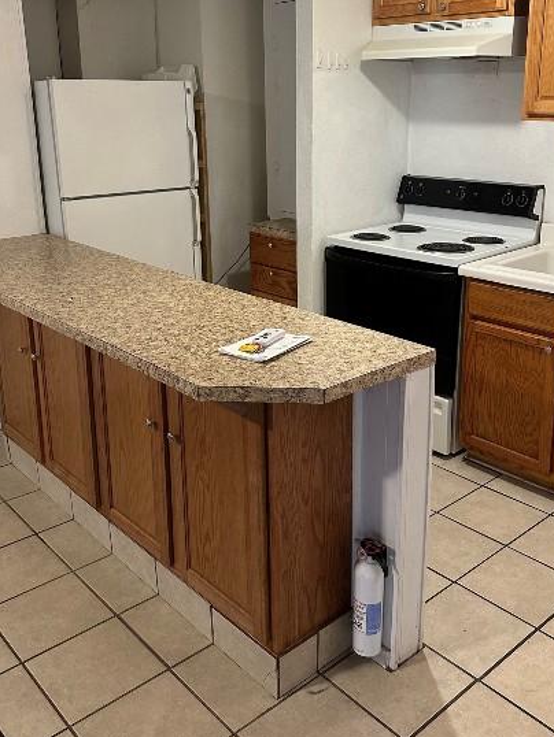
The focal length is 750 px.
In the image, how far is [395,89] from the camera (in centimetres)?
370

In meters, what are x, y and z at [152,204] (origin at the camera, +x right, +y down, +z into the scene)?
(-0.63, -0.83, 3.77)

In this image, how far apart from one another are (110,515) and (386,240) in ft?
5.86

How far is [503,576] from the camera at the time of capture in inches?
99.9

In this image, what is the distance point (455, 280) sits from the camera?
3.03m

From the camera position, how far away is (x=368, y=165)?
3.70 metres

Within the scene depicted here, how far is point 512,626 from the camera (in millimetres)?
2303

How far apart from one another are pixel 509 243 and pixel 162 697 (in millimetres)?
2374

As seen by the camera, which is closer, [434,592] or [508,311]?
[434,592]

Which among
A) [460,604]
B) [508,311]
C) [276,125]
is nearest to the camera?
[460,604]

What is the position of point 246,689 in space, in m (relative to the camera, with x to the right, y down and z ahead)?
(-0.08, 0.85, 2.08)

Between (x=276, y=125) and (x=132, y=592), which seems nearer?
(x=132, y=592)

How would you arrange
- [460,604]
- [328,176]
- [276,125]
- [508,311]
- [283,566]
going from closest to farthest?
[283,566]
[460,604]
[508,311]
[328,176]
[276,125]

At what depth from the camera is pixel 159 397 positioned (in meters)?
2.14

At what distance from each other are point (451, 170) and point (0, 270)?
221 centimetres

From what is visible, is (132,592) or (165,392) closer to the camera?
(165,392)

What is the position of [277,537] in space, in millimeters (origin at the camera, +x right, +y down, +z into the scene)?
(2, 418, 1912)

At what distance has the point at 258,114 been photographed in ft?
14.7

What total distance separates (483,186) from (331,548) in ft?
7.14

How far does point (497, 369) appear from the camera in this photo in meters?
3.00

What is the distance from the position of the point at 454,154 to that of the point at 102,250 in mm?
1791

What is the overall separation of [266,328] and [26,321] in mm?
1169

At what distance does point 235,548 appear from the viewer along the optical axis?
2038 mm
